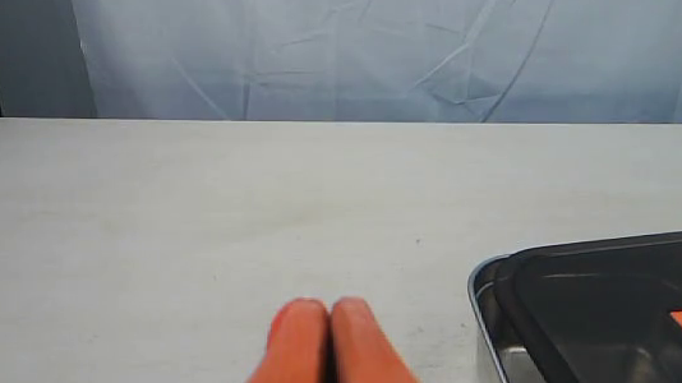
- Moving forward 12 cm along where it's aimed, does the hand stay short of the lid? Return a boolean.
- true
- Lateral offset, tool tip to the lid?
- right by 18.2 cm
